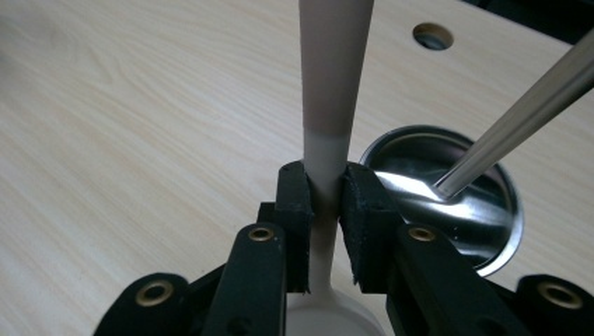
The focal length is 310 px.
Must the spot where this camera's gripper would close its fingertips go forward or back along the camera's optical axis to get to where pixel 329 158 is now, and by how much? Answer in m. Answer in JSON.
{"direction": "back", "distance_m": 0.023}

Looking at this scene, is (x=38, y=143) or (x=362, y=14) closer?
(x=362, y=14)

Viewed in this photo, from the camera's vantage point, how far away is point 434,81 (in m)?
0.339

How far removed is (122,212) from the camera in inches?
10.31

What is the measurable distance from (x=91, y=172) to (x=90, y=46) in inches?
6.77

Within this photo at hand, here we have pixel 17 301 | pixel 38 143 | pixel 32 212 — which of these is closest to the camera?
pixel 17 301

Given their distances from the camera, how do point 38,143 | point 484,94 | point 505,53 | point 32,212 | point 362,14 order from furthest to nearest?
point 505,53 → point 484,94 → point 38,143 → point 32,212 → point 362,14

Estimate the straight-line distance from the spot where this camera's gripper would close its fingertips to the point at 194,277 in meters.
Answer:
0.173

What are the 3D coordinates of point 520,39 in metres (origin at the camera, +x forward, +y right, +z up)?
(0.372, 0.276, 0.158)

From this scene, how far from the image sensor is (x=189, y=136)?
0.990 ft

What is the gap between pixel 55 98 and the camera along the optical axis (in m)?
0.317

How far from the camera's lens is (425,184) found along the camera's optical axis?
270 millimetres

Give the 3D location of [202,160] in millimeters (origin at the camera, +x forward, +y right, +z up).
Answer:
(289, -89, 7)

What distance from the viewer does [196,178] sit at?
0.279m

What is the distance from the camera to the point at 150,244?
0.816ft

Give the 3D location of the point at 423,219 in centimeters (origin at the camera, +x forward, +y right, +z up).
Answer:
(25.6, 10.7, -4.3)

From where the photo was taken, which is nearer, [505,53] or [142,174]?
[142,174]

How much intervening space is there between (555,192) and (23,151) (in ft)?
1.646

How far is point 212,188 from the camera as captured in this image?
27.4cm

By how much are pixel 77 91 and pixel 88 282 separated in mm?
204

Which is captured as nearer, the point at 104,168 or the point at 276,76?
the point at 104,168

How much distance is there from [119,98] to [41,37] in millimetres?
145

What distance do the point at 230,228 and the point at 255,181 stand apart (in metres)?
0.049

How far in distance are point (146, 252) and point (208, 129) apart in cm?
12.7

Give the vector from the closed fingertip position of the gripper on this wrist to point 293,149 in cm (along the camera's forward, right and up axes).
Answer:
(18.5, -1.2, 2.5)

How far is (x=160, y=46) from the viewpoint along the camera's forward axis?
35.8 cm

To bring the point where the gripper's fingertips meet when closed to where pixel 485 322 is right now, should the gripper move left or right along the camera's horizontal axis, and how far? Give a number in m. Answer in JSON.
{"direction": "right", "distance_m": 0.022}
